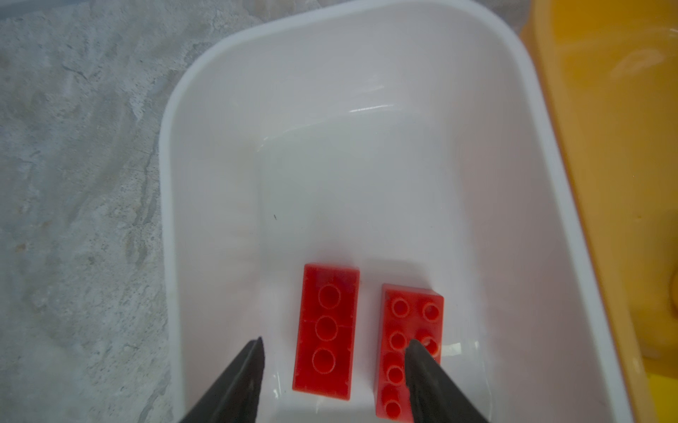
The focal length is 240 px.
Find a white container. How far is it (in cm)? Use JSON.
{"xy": [356, 135], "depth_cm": 16.2}
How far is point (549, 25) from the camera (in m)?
0.10
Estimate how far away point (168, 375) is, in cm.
16.4
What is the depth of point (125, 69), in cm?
19.6
